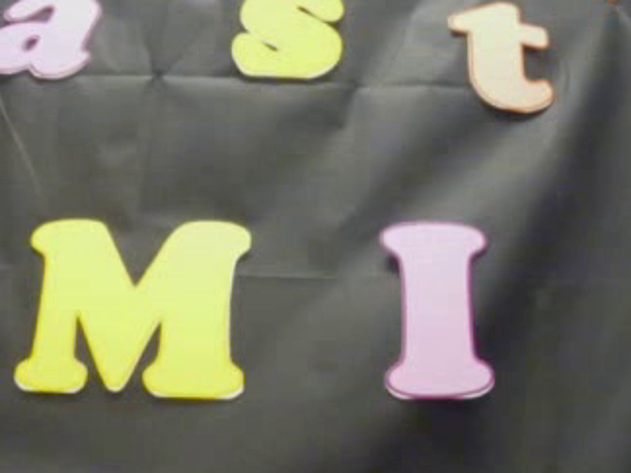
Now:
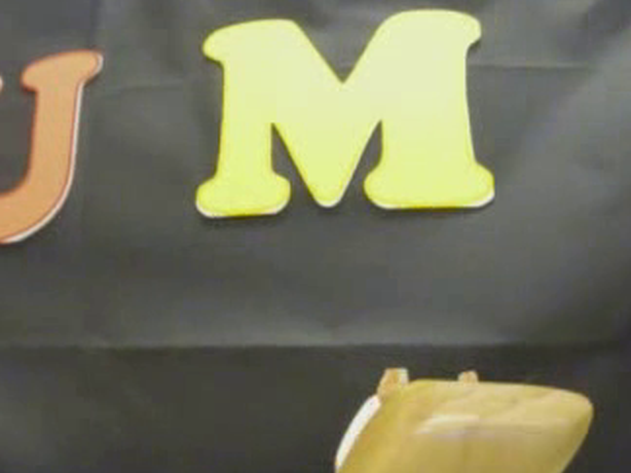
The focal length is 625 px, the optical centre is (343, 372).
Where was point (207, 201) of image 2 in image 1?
[23, 377]
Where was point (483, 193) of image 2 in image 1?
[235, 388]
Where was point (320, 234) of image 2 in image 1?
[108, 412]
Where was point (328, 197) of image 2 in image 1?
[115, 383]
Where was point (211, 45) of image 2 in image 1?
[37, 238]
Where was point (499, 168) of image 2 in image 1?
[249, 366]
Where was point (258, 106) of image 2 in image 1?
[68, 298]
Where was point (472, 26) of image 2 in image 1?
[243, 238]
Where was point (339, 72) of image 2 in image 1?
[133, 276]
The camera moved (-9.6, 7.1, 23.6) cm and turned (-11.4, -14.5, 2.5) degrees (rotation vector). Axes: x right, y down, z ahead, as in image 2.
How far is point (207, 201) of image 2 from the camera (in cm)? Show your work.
Match in image 1: (23, 377)
Lens distortion: too large to triangulate
Depth by eye ≈ 72.4 cm
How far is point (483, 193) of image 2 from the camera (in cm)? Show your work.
Match in image 1: (235, 388)
Lens distortion: too large to triangulate
Depth by eye ≈ 68.2 cm
